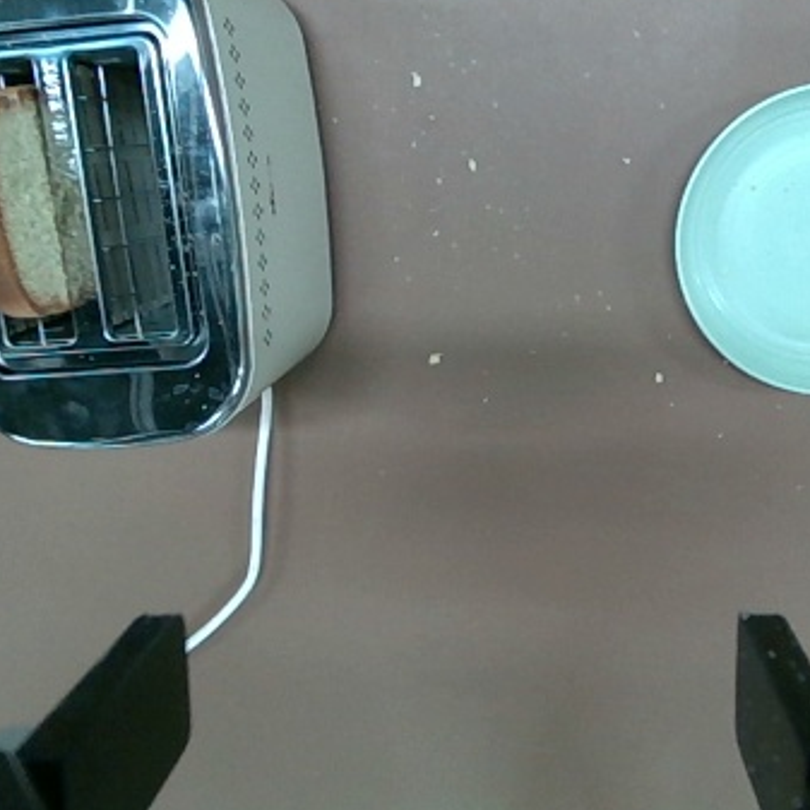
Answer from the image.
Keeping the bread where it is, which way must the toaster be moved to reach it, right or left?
left

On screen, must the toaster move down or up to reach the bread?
down

